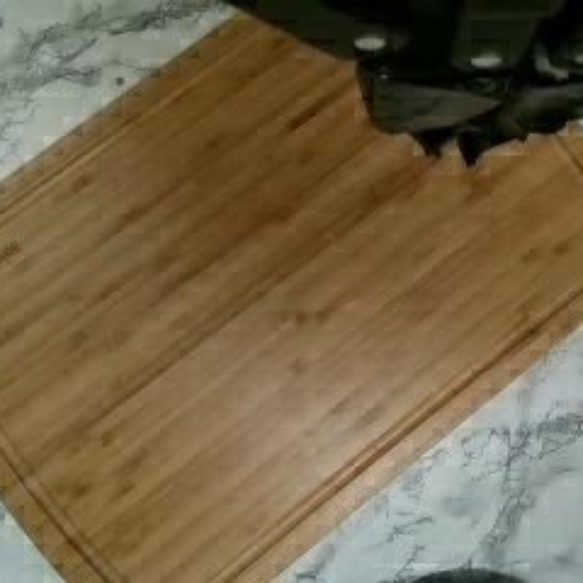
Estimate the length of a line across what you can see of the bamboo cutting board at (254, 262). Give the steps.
Real span: about 29.4 cm
Opposite edges: (129, 91), (404, 467)
Span in the image = sqrt((404 - 129)^2 + (467 - 91)^2) = 466 px
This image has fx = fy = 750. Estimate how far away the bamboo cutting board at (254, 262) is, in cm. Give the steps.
Distance = focal length * real span / span in the image = 750 * 29.4 / 466 = 47.3 cm
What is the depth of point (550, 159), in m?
0.479
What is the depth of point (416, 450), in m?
0.452
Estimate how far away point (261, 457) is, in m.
0.448
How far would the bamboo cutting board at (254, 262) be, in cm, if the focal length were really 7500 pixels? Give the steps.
Distance = focal length * real span / span in the image = 7500 * 29.4 / 466 = 473.2 cm
